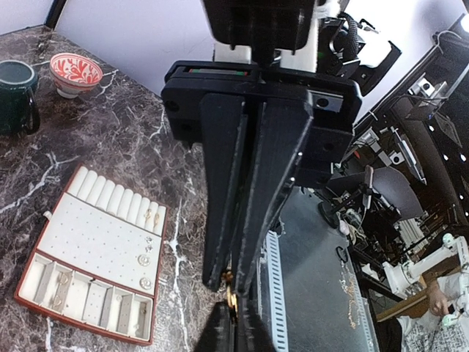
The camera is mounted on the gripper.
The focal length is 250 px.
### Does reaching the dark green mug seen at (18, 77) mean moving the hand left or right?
Left

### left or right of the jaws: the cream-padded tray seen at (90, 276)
Left

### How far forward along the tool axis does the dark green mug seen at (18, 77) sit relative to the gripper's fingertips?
22 centimetres

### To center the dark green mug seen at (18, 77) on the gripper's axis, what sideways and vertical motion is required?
Left 30 centimetres, then up 11 centimetres

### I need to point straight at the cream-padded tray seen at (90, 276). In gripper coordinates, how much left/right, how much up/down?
Left 16 centimetres, then down 11 centimetres

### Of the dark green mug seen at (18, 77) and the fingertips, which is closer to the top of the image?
The dark green mug seen at (18, 77)

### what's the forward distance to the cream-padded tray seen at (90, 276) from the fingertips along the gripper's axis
11 centimetres

